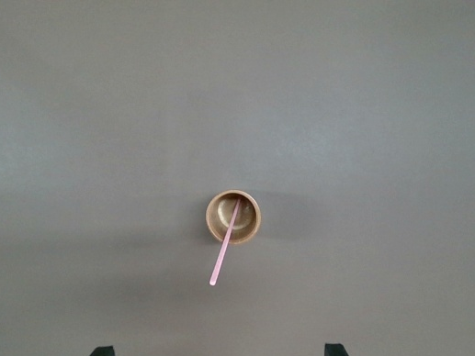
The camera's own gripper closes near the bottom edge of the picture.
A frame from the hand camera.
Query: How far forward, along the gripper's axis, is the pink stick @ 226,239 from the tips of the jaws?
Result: About 400 millimeters, forward only.
